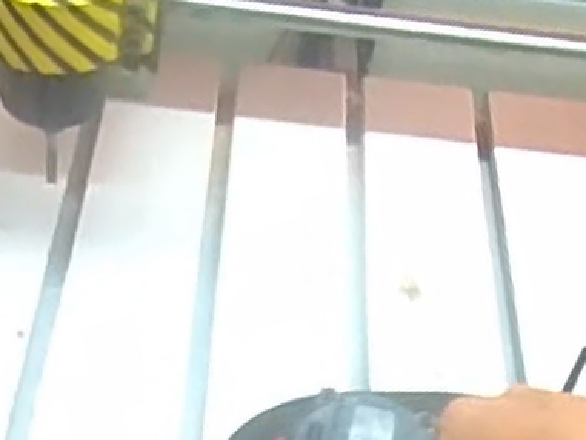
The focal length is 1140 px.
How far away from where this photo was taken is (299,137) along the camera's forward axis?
2.951 ft

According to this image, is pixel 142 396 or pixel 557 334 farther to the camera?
pixel 557 334

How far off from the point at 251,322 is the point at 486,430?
0.38 m

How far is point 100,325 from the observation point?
737mm

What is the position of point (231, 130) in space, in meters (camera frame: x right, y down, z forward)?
(-0.049, -0.071, 0.894)

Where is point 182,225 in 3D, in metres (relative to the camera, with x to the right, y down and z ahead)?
(-0.080, 0.004, 0.813)

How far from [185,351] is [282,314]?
75 mm

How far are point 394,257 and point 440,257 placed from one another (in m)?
0.03

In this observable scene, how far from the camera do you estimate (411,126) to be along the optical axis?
914mm

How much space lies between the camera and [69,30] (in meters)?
0.59

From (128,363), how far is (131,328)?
30mm

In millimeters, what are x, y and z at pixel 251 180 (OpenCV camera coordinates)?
(-32, -30, 859)

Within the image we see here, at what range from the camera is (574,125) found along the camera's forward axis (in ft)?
3.10

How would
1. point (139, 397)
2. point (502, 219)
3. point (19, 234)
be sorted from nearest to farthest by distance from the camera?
point (139, 397) < point (19, 234) < point (502, 219)

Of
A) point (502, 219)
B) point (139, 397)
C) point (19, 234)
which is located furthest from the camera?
point (502, 219)

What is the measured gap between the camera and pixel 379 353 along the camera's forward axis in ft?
2.49

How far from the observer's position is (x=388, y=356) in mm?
758

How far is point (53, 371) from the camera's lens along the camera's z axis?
70.7 cm

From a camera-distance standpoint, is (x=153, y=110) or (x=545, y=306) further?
(x=153, y=110)

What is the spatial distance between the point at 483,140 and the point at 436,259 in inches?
5.49

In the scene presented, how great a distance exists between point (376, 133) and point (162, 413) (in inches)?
12.33

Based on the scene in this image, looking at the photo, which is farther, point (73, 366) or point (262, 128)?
point (262, 128)

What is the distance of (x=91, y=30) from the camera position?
601 mm
